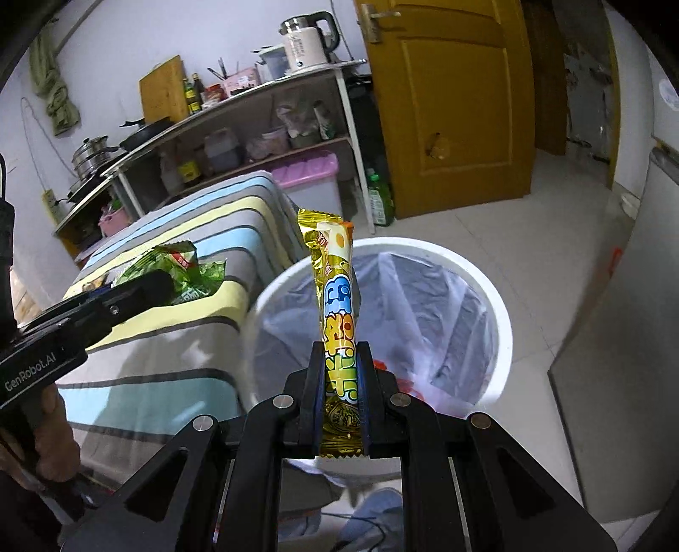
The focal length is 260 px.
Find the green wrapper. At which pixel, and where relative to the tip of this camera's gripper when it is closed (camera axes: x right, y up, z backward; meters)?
(178, 268), offset (-0.085, 0.046, 0.009)

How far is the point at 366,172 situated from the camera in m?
1.037

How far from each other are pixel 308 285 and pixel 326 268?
0.593 feet

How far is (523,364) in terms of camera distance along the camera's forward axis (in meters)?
0.568

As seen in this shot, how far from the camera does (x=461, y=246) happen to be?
3.134 ft

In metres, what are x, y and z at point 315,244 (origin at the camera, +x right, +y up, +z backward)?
(-0.011, 0.021, -0.133)

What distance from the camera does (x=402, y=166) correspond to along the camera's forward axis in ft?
3.249

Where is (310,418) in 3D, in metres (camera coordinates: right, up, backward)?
(-0.009, -0.040, -0.072)

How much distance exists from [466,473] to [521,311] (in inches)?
33.01

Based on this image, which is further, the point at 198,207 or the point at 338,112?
the point at 338,112

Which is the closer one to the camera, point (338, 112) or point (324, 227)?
point (324, 227)

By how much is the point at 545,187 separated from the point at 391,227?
1131 millimetres

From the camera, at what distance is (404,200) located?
1.095m

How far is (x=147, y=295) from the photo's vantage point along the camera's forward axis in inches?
4.29

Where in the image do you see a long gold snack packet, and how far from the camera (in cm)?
(335, 297), 11.4 cm

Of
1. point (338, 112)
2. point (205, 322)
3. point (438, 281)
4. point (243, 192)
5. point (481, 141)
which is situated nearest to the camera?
point (205, 322)

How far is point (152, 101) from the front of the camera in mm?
857

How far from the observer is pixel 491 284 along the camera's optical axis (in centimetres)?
20.8

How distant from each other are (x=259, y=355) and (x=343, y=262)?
14.6 centimetres
